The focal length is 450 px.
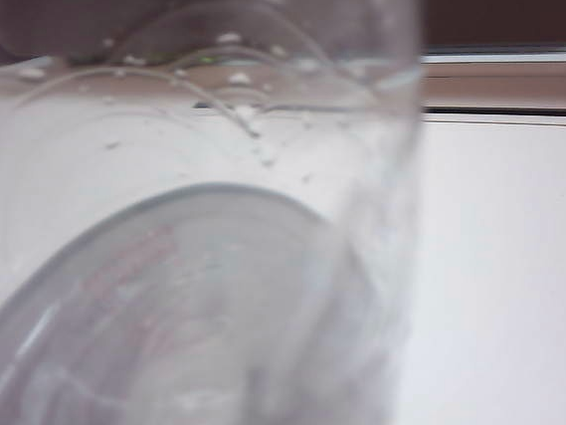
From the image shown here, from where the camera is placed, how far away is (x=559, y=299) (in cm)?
21.5

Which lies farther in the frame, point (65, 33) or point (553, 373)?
point (65, 33)

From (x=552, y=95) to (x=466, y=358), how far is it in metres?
0.316

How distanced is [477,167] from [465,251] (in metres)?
0.097

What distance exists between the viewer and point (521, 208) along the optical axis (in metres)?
0.276

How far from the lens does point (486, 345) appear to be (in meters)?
0.199

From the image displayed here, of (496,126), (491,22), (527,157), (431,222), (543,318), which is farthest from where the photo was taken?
(491,22)

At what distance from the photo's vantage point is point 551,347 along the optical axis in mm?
193

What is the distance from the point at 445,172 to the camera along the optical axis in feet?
1.056

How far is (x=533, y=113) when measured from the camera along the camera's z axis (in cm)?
38.1

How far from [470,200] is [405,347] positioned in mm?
129

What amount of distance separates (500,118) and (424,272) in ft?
0.686

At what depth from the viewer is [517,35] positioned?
1.529 ft

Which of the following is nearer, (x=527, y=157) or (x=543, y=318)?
(x=543, y=318)

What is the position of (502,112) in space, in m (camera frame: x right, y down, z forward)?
(0.190, -0.086, 0.390)

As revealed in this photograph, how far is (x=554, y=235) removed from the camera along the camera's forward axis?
0.829ft

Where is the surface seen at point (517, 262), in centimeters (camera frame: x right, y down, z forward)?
(12.5, 2.6, 23.9)

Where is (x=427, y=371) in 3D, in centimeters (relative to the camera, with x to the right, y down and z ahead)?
(6.1, 6.8, 19.2)

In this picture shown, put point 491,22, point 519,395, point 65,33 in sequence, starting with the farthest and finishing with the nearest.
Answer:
point 65,33 > point 491,22 > point 519,395

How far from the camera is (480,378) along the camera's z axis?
186 mm

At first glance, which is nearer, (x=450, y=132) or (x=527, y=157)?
(x=527, y=157)

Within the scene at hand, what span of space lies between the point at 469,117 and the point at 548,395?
0.888ft

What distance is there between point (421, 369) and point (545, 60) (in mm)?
425
